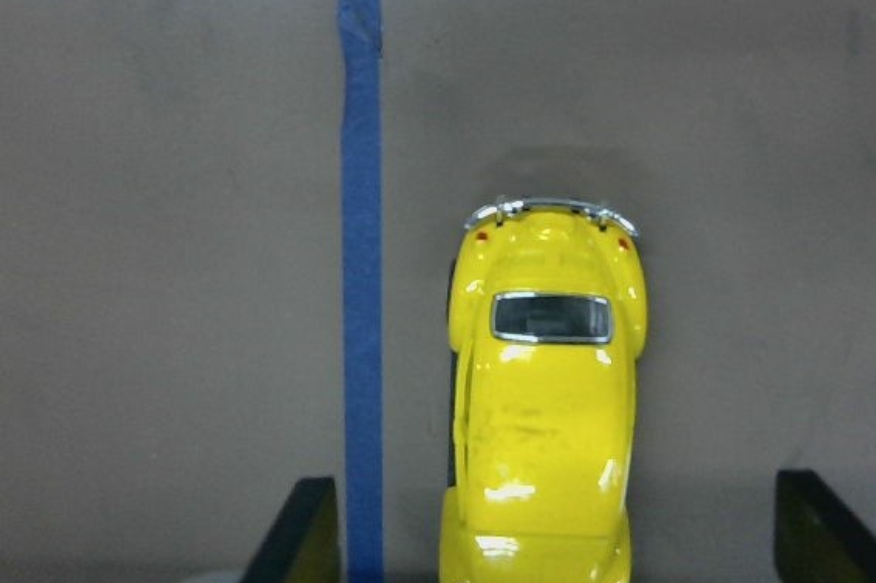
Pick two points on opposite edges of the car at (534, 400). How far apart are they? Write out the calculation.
Physical size ≈ 4.3 cm
Edge pixels: (452, 398), (635, 404)
Apparent size = √((635 - 452)² + (404 - 398)²) = 183 px
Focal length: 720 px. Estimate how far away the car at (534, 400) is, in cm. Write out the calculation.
Depth = focal length × physical size / apparent size = 720 × 4.3 / 183 = 16.9 cm
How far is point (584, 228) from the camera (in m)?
0.17
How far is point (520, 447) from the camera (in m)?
0.16
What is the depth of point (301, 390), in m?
0.19
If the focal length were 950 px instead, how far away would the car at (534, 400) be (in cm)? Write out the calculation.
Depth = focal length × physical size / apparent size = 950 × 4.3 / 183 = 22.3 cm
